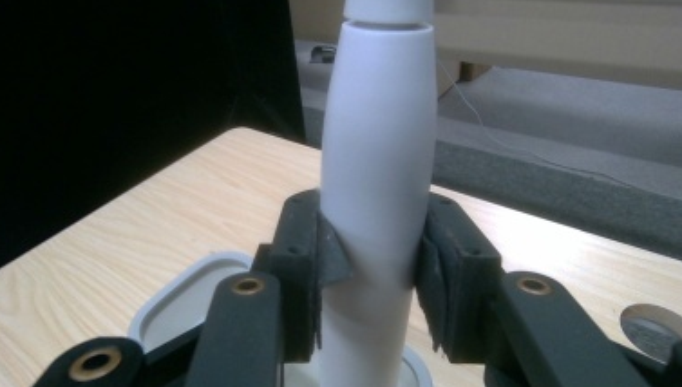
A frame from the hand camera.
Measured from the camera, the farther of the spot at (165, 78) and the toothbrush handle @ (378, 187) is the spot at (165, 78).
The depth of the spot at (28, 62) is 0.736 m.
The z-distance from the camera to the spot at (331, 123) is 0.082 m.
